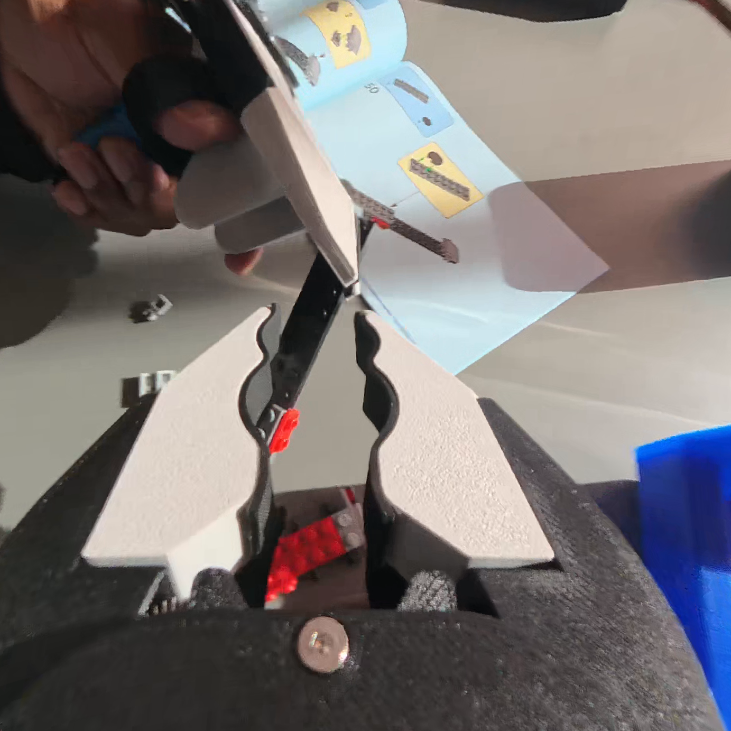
The surface at 730,232 is at a depth of 27 centimetres.
Of the surface at 528,427 and the surface at 574,208, nearest the camera position is the surface at 528,427.
The straight-line distance between the surface at 95,48 and the surface at 705,658 is 30 centimetres.
The depth of the surface at 705,658 is 15 centimetres.
